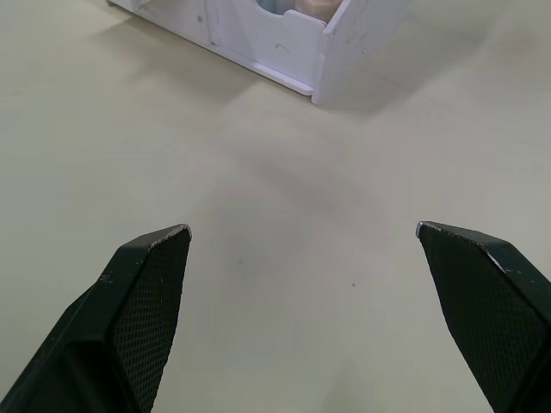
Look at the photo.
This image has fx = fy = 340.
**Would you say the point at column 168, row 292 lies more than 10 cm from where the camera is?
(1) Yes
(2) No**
2

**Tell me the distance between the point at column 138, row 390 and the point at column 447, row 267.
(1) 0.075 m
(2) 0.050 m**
1

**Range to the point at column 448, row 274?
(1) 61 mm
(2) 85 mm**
2

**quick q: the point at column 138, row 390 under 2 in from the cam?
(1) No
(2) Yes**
1

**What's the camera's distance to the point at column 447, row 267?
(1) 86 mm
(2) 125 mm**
1

